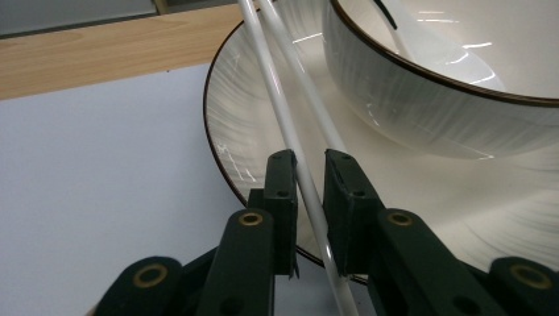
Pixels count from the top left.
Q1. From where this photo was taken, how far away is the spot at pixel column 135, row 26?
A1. roughly 24.1 centimeters

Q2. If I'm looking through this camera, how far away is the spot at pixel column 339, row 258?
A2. roughly 7.9 centimeters

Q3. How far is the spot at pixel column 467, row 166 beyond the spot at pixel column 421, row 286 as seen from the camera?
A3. roughly 8.5 centimeters

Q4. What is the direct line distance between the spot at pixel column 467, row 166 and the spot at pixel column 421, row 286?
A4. roughly 10.8 centimeters

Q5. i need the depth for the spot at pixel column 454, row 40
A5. roughly 14.1 centimeters

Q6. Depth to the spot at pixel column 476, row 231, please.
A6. roughly 11.8 centimeters

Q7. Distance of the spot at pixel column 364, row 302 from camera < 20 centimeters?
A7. yes

